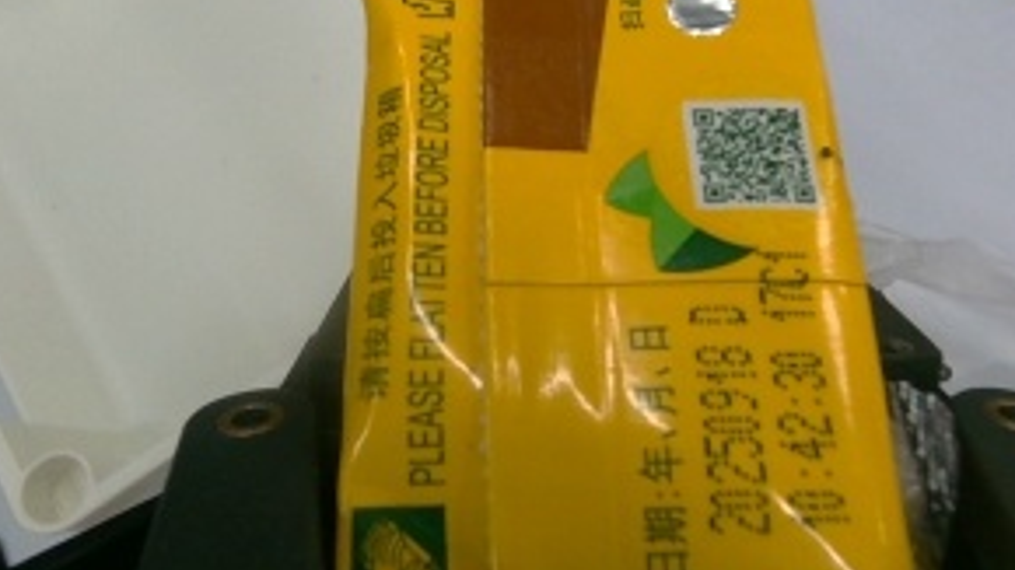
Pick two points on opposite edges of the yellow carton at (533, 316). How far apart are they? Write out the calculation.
Real size ≈ 4.9 cm
Opposite edges: (350, 327), (867, 296)
Size in pixels = √((867 - 350)² + (327 - 296)²) = 518 px
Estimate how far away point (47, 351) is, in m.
0.255
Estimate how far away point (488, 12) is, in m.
0.081
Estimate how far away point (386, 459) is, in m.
0.068
